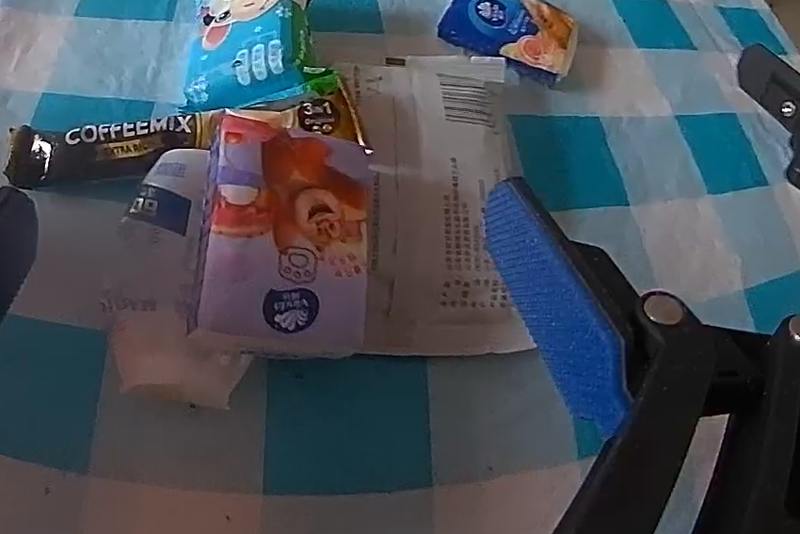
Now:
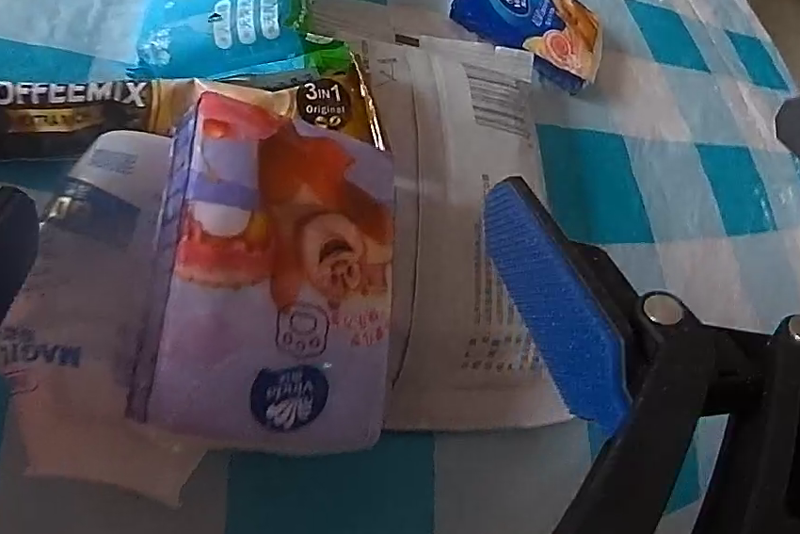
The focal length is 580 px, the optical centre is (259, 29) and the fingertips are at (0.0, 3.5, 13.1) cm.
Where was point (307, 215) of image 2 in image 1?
[298, 189]
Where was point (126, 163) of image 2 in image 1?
[180, 170]
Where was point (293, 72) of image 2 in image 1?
[297, 96]
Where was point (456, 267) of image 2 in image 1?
[428, 228]
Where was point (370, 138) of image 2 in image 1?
[354, 138]
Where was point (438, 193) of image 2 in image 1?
[413, 175]
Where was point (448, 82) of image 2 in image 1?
[424, 90]
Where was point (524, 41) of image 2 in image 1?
[501, 49]
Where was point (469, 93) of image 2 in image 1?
[441, 97]
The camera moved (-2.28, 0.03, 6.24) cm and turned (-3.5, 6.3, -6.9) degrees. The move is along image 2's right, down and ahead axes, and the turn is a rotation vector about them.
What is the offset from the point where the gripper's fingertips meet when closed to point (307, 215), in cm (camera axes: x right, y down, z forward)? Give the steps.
Same point in image 1: (298, 189)
Lens distortion: small
With the camera's turn undone = (298, 189) rotated by (3.5, -6.3, 6.9) degrees = (217, 151)
Shift in x = 217 - 307 = -90 px
Pixels from centre = 217 - 259 = -42 px
Depth = (focal length * move right - pixels from centre * move ahead) / shift = (580 * (-2.28) - (-42) * 6.24) / (-90) = (-1322.4 - (-262.08)) / (-90) = -1060.32 / (-90) = 11.8 cm
Right of the camera = (x - centre x) * depth / focal length = (307 - 259) * 11.8 / 580 = 1.0 cm
Down from the camera = (y - centre y) * depth / focal length = (215 - 29) * 11.8 / 580 = 3.8 cm
Offset = (right, down, depth) - fingertips = (1.0, 3.8, 11.8) - (0.0, 3.5, 13.1) = (1.0, 0.3, -1.3) cm
If I closed now, would that point be between the fingertips? yes
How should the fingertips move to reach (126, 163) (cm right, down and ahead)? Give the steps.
Same point in image 1: (180, 170)
Lens distortion: small
With the camera's turn undone = (180, 170) rotated by (3.5, -6.3, 6.9) degrees = (101, 121)
Shift in y = 121 - 163 = -42 px
Pixels from centre = 121 - 29 = 92 px
Depth = (focal length * move down - pixels from centre * move ahead) / shift = (580 * 0.03 - 92 * 6.24) / (-42) = (17.4 - 574.08) / (-42) = -556.68 / (-42) = 13.3 cm
Right of the camera ~ -3.2 cm
Down from the camera ~ 3.2 cm
Offset = (right, down, depth) - fingertips = (-3.2, 3.2, 13.3) - (0.0, 3.5, 13.1) = (-3.2, -0.3, 0.2) cm
If I closed now, would that point be between the fingertips? maybe
